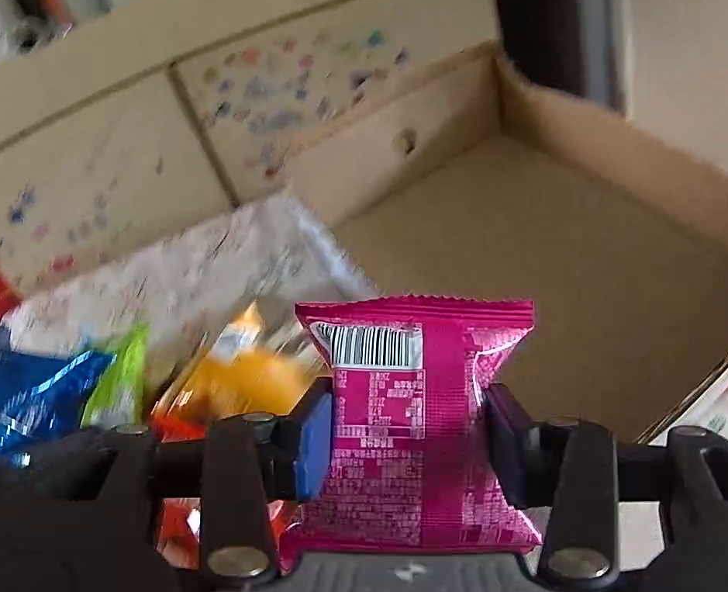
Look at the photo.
Prompt: What depth does the camera see the cardboard box at <583, 266> at? Give it in centimeters.
Response: 34.4 centimetres

Prompt: What depth does the camera see the surface at <310, 374> at? Give it in centimeters.
Response: 30.3 centimetres

Prompt: What depth does the camera see the pink packet at <420, 421> at? Give it in centimeters.
Response: 13.0 centimetres

Prompt: What depth does the camera see the surface at <629, 366> at? Give it in centimeters.
Response: 29.1 centimetres

Prompt: What depth does the camera see the surface at <339, 493> at? Give it in centimeters.
Response: 12.8 centimetres

